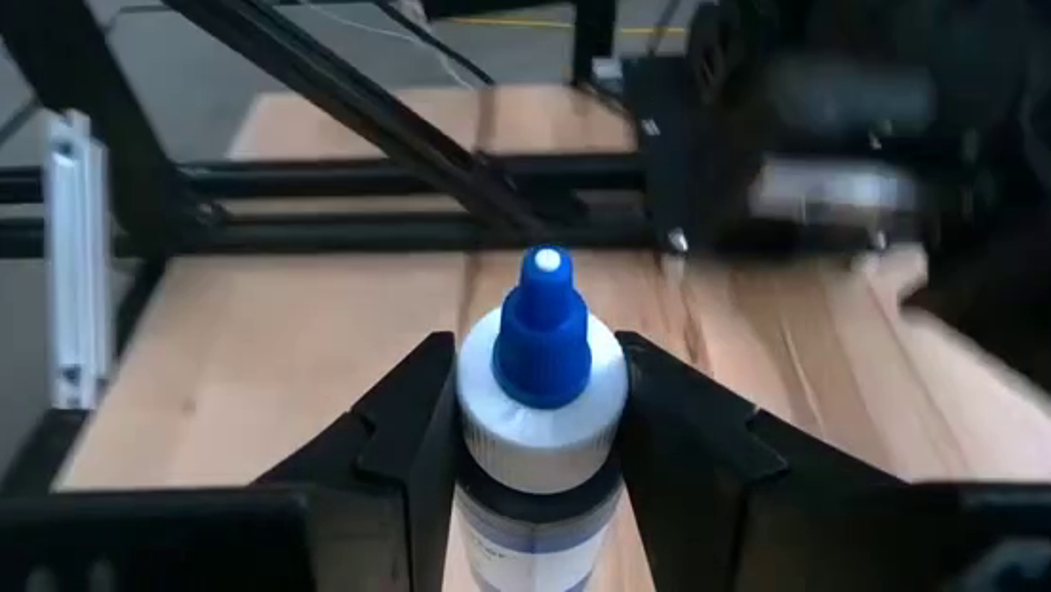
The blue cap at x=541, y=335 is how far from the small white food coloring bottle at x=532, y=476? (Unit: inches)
1.0 inches

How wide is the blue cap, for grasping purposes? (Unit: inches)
0.5 inches

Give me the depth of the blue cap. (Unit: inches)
3.3 inches

